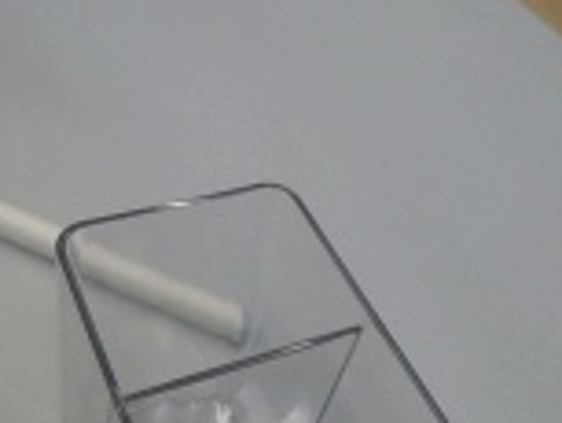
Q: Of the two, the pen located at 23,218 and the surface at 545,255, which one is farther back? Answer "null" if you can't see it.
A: The surface at 545,255.
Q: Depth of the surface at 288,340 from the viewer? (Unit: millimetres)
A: 216 mm.
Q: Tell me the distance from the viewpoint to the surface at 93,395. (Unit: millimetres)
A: 168 mm.
